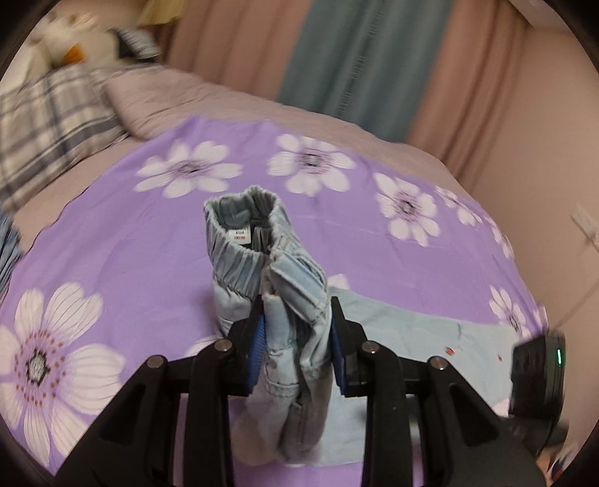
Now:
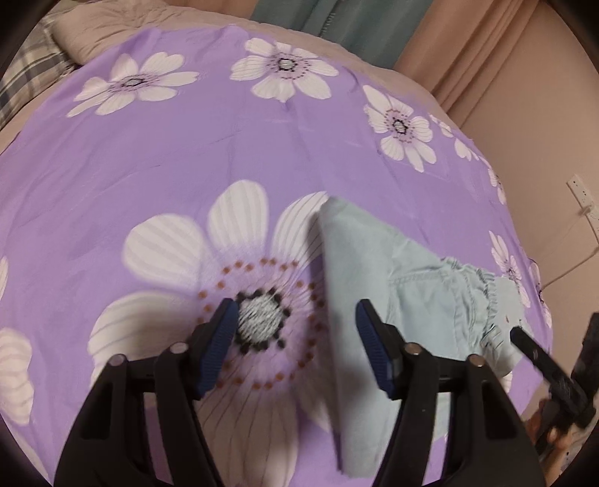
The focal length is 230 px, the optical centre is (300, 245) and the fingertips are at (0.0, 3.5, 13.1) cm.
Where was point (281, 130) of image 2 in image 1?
[310, 225]
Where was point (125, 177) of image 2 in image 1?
[201, 258]
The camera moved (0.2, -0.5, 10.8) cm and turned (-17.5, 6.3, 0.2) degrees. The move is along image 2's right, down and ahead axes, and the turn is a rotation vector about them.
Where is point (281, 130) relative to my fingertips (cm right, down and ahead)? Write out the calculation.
Match in image 1: (310, 225)
Lens distortion: too large to triangulate
Estimated depth ≈ 29.3 cm
Right of the camera ≈ -2.7 cm
Down from the camera ≈ -16.1 cm
Offset = (right, down, depth) - fingertips = (-2.7, -16.1, 29.3) - (0.0, 3.5, 13.1) = (-2.7, -19.6, 16.2) cm
Between the fingers? no
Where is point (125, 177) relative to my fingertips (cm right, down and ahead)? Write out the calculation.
Match in image 1: (201, 258)
Lens distortion: too large to triangulate
Estimated depth ≈ 16.5 cm
Right of the camera ≈ -16.7 cm
Down from the camera ≈ -6.5 cm
Offset = (right, down, depth) - fingertips = (-16.7, -6.5, 16.5) - (0.0, 3.5, 13.1) = (-16.7, -10.0, 3.4) cm
Between the fingers? no
